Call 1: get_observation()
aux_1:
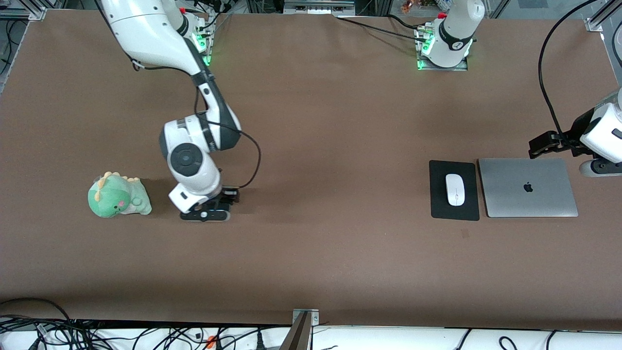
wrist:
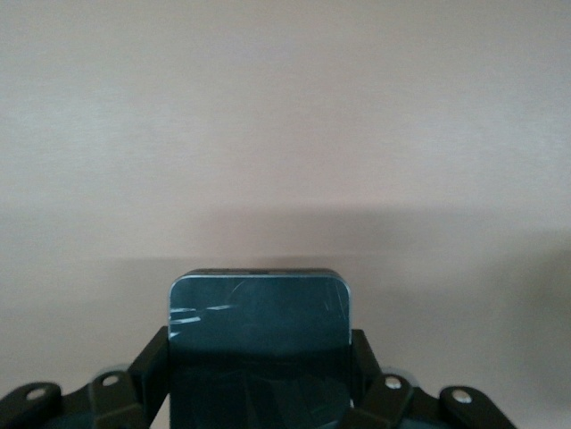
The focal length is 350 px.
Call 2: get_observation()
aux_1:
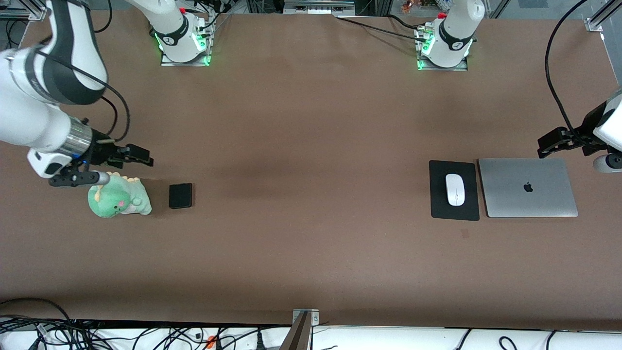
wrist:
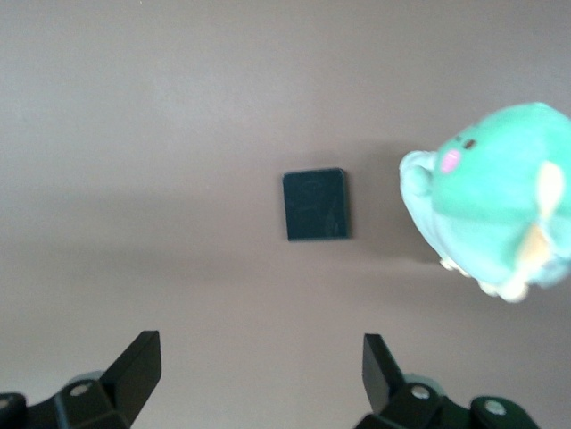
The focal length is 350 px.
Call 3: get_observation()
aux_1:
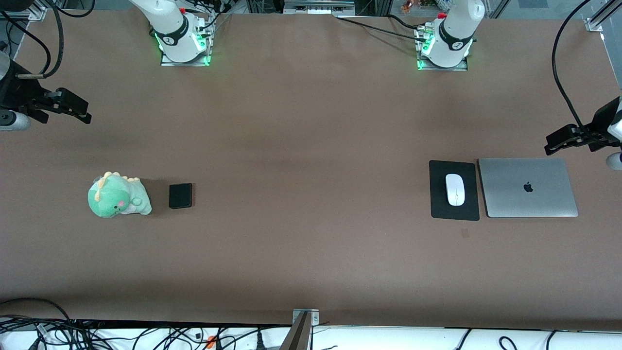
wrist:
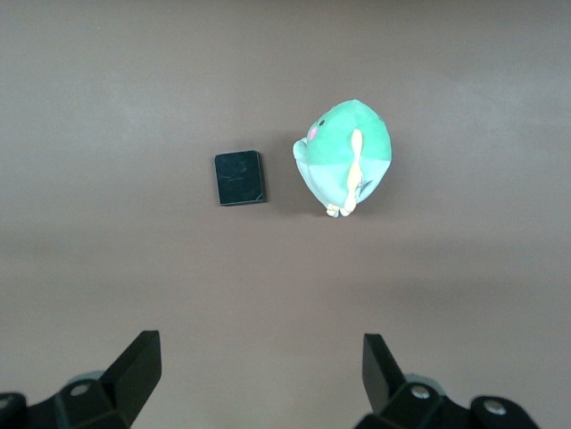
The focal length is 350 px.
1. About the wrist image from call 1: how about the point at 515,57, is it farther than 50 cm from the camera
No.
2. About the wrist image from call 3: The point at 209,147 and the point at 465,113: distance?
Roughly 41.8 cm in a straight line.
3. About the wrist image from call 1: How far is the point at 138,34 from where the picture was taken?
Maybe 20.6 cm.
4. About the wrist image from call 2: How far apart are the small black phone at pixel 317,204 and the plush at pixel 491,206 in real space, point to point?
Somewhere around 20.8 cm.
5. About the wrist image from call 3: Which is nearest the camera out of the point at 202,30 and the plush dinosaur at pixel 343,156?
The plush dinosaur at pixel 343,156 is closest.
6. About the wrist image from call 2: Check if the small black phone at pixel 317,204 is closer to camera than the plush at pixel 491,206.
No.
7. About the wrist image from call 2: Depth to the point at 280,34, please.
That's 38.5 cm.
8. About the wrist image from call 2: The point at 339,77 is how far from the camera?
It's about 38.2 cm away.
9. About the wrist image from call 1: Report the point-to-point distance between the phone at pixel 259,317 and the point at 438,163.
approx 16.5 cm
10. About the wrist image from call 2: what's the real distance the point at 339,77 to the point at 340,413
It comes to 42.7 cm.
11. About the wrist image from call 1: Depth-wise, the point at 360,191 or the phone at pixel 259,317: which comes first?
The phone at pixel 259,317 sits closer.
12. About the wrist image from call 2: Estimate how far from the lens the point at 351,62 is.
The point at 351,62 sits about 37.6 cm away.
